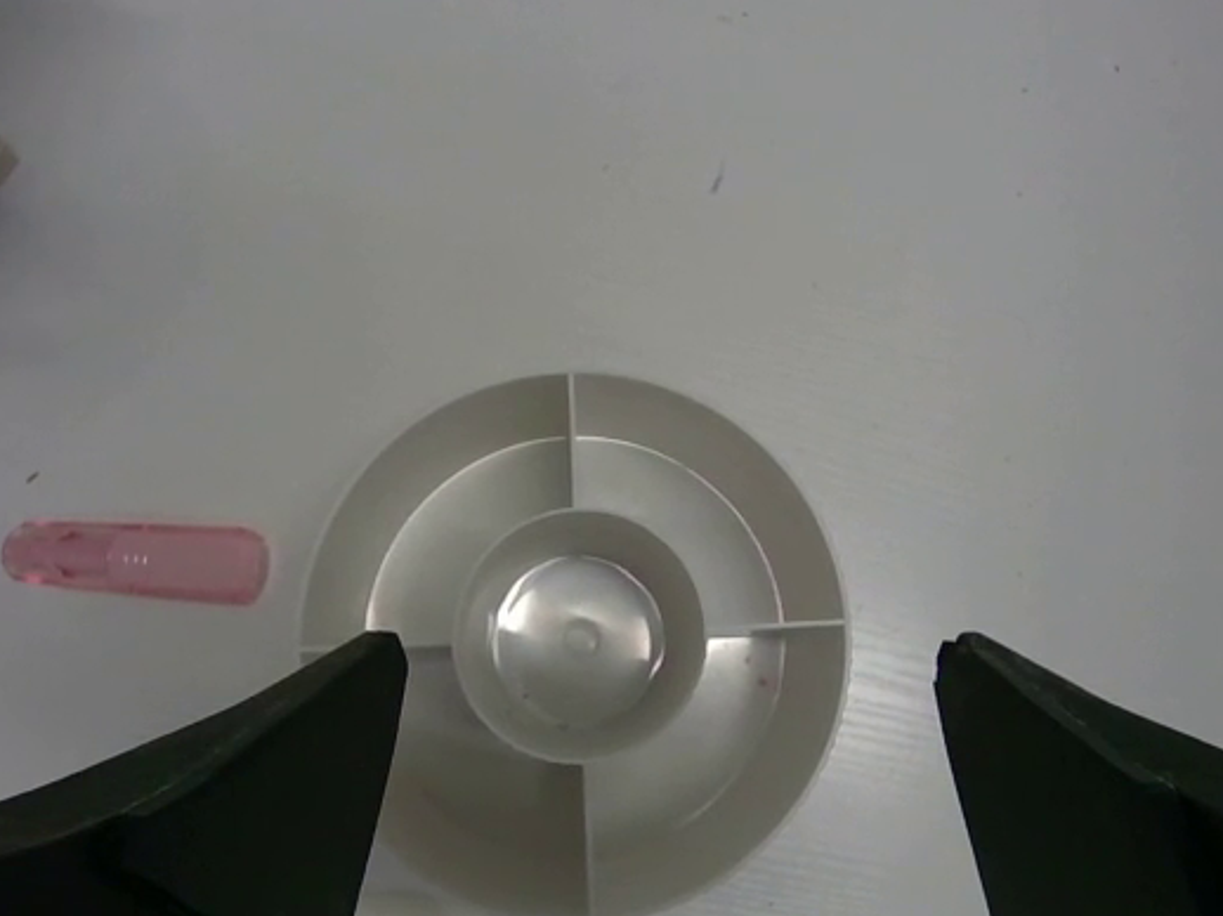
Please tell me how long the pink pen is. No need to be exact.
Answer:
9 cm
Please check if the pink pen's width goes beyond 3.8 cm. Yes or no?
Answer:
No
Guess how far the round white divided bowl at (565, 596) is from the lens. No need to be exact.
Answer:
31 cm
